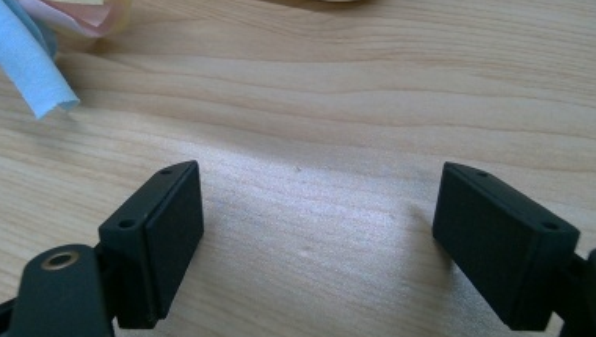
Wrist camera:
Compare the point at (x=10, y=7) with the point at (x=463, y=74): which one is closer to the camera? Return JSON. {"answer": "point at (x=10, y=7)"}
Compare the point at (x=510, y=333) with the point at (x=167, y=0): which one is closer to the camera? Return JSON. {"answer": "point at (x=510, y=333)"}
Compare the point at (x=14, y=159) with the point at (x=460, y=192): which one is closer to the camera? Return JSON. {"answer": "point at (x=460, y=192)"}
the depth at the point at (x=239, y=82) in centimeters? A rough figure will do. Return JSON. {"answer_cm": 13}
What's the spatial distance between the point at (x=460, y=192) and the point at (x=463, y=74) in centimeters? A rough figure will do. Return JSON. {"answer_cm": 7}
